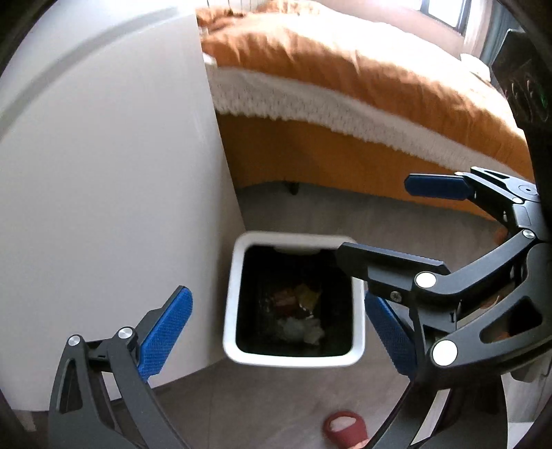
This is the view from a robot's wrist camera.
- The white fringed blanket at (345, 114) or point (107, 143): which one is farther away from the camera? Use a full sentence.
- When the white fringed blanket at (345, 114) and point (107, 143) are compared by camera distance, the farther is the white fringed blanket at (345, 114).
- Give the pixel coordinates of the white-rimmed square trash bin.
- (230, 297)
